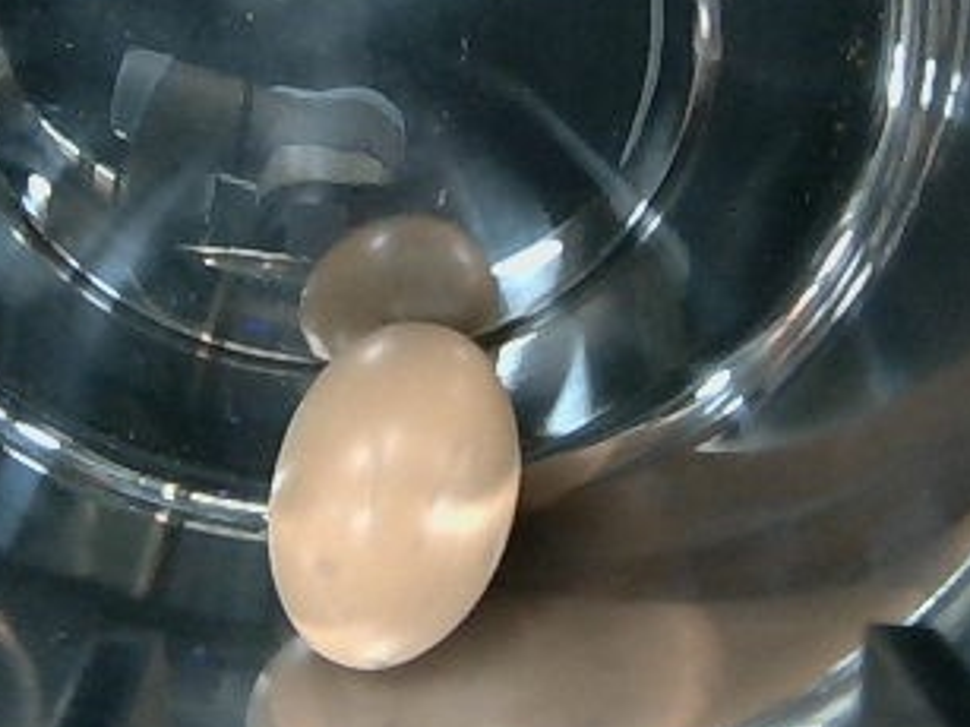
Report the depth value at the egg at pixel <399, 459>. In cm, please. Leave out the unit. 25
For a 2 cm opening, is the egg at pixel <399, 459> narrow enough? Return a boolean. False
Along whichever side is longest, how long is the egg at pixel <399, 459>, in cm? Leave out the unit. 6
